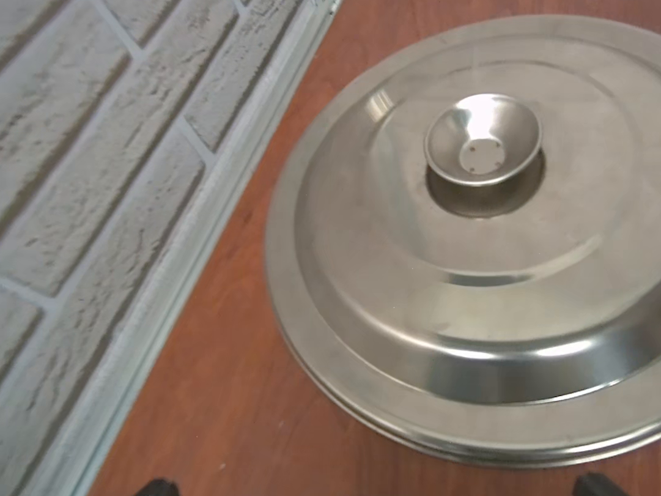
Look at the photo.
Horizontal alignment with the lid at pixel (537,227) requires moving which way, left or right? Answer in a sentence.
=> To reach the lid at pixel (537,227), the hand has to go right.
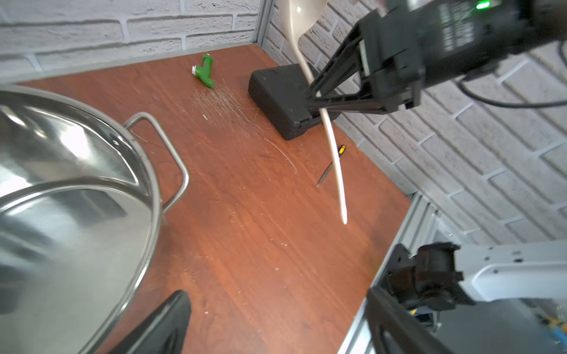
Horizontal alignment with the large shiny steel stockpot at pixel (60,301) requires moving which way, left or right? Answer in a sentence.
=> To reach the large shiny steel stockpot at pixel (60,301), the hand has to go left.
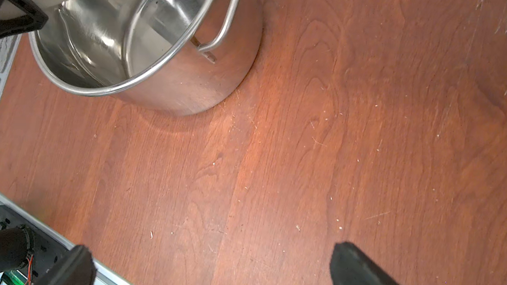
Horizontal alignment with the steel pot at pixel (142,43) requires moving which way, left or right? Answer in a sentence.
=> To reach the steel pot at pixel (142,43), the hand has to go left.
